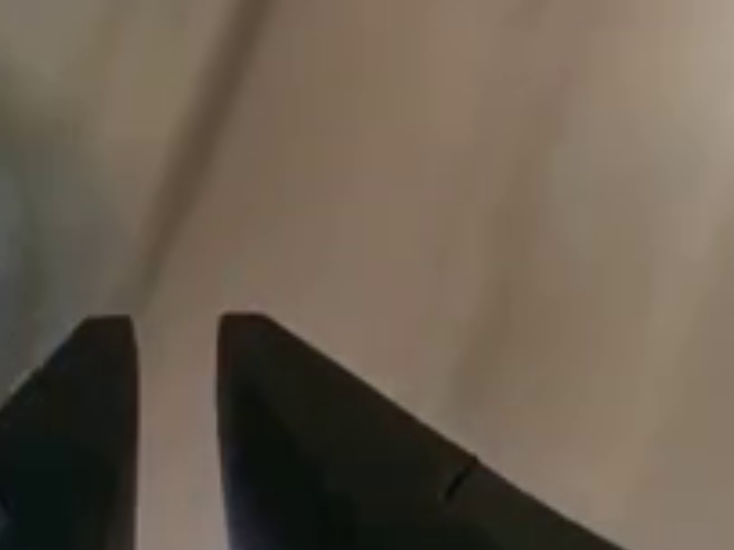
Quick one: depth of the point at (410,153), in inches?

Roughly 8.0 inches

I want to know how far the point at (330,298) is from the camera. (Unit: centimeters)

Roughly 20.2 centimeters

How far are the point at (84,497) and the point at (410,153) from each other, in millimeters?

Roughly 140 millimeters

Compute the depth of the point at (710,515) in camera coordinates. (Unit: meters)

Roughly 0.195 meters

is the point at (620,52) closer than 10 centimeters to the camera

No

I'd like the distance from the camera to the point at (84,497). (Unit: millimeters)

Roughly 69 millimeters

